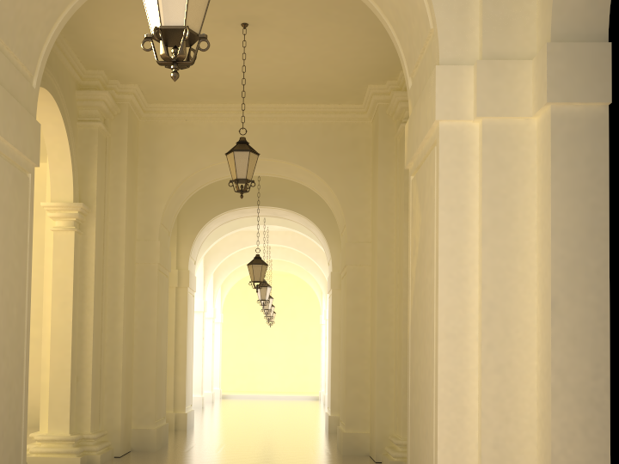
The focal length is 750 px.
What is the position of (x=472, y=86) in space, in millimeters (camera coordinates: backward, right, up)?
(-6022, 1230, 1090)

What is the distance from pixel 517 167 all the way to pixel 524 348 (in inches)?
53.1

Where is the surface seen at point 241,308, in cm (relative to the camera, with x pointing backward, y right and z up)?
(-4068, -371, -413)

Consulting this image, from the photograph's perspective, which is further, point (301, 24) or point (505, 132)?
point (301, 24)

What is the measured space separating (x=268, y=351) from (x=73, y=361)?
2877 cm

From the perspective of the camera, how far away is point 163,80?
13.4 meters

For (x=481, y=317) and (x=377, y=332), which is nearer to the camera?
(x=481, y=317)

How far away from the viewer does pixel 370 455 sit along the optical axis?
1348 cm

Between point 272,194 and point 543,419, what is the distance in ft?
46.6

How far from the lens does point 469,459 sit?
556cm

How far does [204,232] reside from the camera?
19.5m

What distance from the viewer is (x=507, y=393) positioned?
5559 millimetres

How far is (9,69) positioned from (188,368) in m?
13.1

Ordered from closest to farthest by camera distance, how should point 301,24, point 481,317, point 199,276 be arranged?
point 481,317 < point 301,24 < point 199,276

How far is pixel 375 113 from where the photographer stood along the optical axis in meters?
14.4

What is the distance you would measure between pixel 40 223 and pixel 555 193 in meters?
15.8

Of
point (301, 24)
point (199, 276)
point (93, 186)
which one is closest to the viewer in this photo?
point (301, 24)

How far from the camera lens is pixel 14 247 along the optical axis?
664 cm

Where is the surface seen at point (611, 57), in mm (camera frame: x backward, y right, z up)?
(-5648, 2110, 1205)

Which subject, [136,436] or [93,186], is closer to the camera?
[93,186]

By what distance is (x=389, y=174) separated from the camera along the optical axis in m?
13.7

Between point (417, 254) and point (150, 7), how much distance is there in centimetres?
333

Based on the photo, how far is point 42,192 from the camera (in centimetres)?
1899
